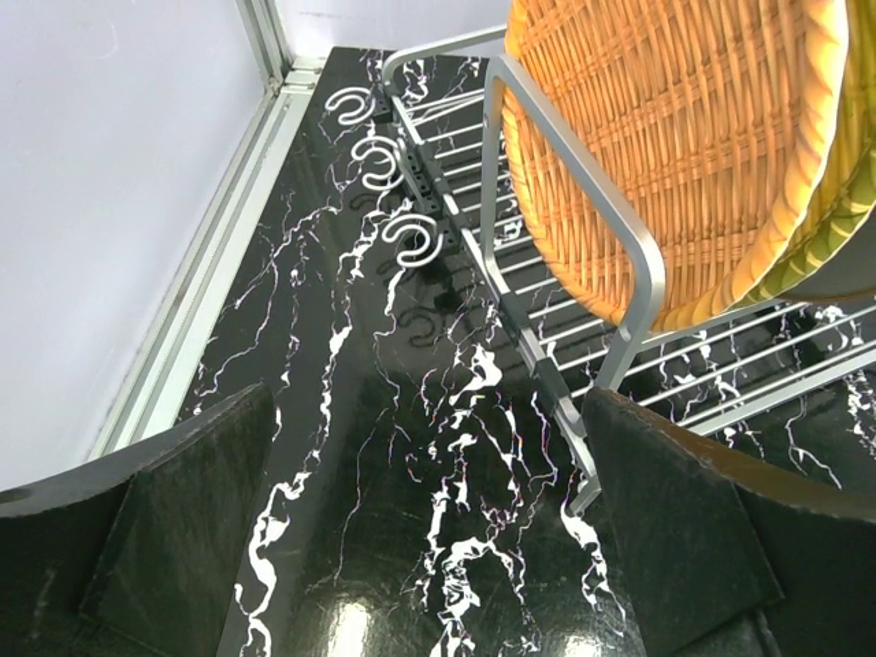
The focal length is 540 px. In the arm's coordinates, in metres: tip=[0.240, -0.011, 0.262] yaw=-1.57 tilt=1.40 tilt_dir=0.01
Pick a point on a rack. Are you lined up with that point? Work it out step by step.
Rack: at (467, 163)
Spot straight below the gripper: (444, 549)
Gap right in the image ~ 0.021 m
Gap up in the image ~ 0.370 m
Image right, in the arm's axes = (cos(yaw), sin(yaw)) = (cos(-1.57), sin(-1.57)) = (0.001, -1.000)
Image up, in the arm's axes = (-sin(yaw), cos(yaw)) = (1.000, 0.001)
Move = gap right * image right + gap up * image up = 0.021 * (0.001, -1.000) + 0.370 * (1.000, 0.001) = (0.370, -0.021) m
Goal = tip + move = (0.240, -0.011) + (0.370, -0.021) = (0.610, -0.032) m
Length of the move = sqrt(0.370**2 + (-0.021)**2) = 0.371 m
Lined up (within 0.02 m)? 0.371 >= 0.02, so no
